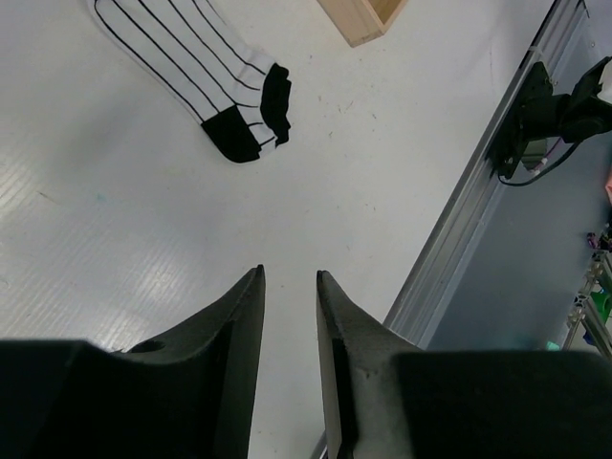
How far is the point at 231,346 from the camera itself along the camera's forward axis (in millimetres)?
83

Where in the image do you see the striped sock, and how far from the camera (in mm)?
(183,73), 305 mm

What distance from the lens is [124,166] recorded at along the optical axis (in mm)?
296

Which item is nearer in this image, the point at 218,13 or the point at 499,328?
the point at 218,13

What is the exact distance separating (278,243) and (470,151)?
343 millimetres

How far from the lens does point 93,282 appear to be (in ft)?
0.965

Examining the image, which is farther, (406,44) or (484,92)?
(484,92)

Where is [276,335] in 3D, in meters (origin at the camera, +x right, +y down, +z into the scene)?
(-0.030, 0.110, 0.398)

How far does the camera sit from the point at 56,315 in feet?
0.929

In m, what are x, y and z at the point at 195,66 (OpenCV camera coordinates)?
(-0.091, -0.137, 0.309)

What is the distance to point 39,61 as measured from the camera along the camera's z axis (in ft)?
0.847

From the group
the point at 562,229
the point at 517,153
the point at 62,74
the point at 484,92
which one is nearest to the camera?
the point at 62,74

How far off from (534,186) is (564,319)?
353 mm

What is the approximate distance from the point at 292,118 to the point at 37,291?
0.264m

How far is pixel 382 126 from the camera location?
0.444 meters

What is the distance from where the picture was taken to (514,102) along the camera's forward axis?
1.912 feet

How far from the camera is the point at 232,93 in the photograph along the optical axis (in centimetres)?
32.9

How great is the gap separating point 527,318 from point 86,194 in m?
0.758
